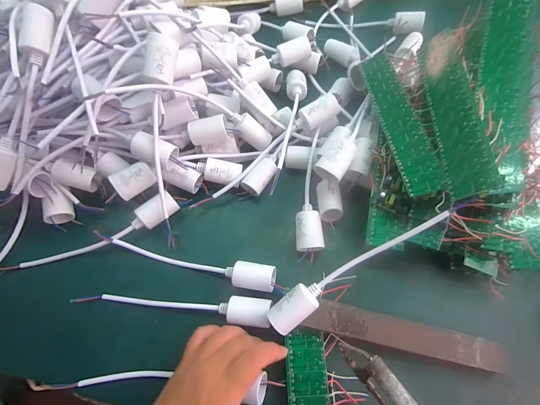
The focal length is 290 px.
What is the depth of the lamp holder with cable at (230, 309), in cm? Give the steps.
Edges: (73, 299), (268, 321)
Actual size ≈ 21.0 cm
Size in pixels = √((268 - 73)² + (321 - 299)²) = 196 px
Depth = focal length × actual size / size in pixels = 290 × 21.0 / 196 = 31.1 cm
